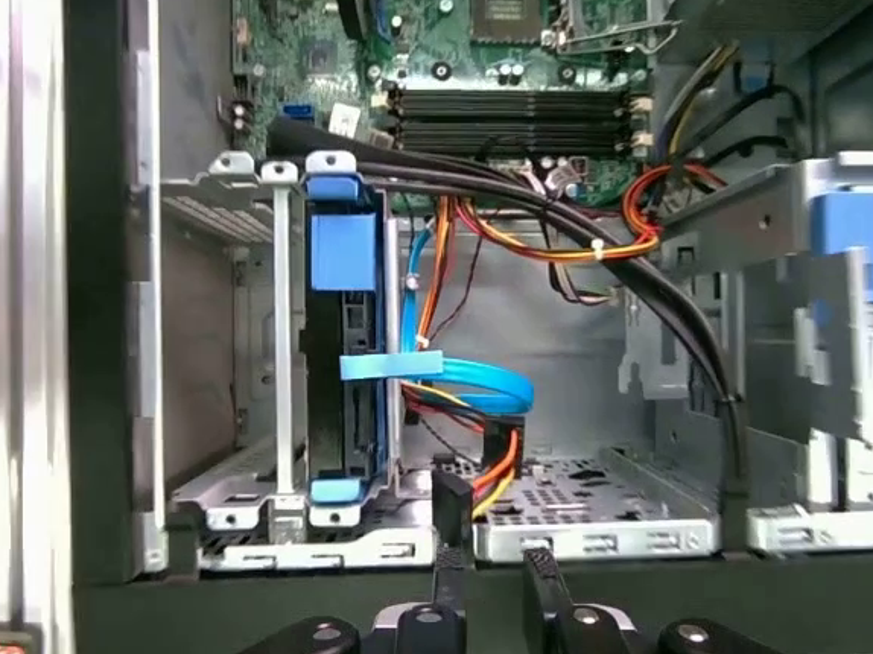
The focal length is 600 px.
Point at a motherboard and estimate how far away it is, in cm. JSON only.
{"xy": [458, 63], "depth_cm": 35.4}
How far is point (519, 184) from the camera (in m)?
0.30
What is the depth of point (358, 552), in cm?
20.0
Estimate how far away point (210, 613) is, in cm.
19.3
